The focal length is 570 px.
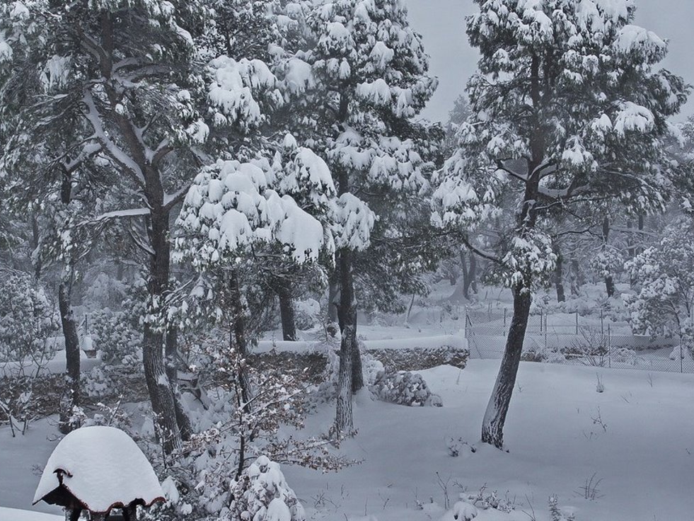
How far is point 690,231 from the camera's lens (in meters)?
24.2

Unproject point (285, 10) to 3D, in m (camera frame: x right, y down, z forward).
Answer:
(-1.66, -6.71, 15.26)

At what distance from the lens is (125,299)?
61.7ft

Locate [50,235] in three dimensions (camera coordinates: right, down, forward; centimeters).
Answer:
(-612, -52, 1163)

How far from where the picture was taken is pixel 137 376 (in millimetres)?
19052

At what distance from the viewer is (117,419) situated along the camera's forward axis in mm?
9108

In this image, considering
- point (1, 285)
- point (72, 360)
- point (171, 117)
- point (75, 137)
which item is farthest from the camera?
point (1, 285)

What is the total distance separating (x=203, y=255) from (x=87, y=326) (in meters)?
21.7

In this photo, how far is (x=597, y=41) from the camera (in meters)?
10.2

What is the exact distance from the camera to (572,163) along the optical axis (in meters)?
10.1

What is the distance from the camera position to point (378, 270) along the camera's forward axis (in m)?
15.7

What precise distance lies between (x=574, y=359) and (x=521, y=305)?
10.8 meters

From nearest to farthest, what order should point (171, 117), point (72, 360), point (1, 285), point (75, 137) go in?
1. point (171, 117)
2. point (75, 137)
3. point (72, 360)
4. point (1, 285)

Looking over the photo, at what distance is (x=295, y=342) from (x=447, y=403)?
737 centimetres

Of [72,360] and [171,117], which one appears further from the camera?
[72,360]

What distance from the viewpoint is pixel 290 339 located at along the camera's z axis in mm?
22628

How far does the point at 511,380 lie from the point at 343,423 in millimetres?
4304

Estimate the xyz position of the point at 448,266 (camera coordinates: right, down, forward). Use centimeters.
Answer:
(812, 48, 4572)

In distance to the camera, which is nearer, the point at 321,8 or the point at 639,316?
the point at 321,8

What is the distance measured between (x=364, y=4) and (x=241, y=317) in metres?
7.65

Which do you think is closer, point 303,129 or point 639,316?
point 303,129

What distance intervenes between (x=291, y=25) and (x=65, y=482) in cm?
1369

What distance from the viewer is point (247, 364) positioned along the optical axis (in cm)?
976
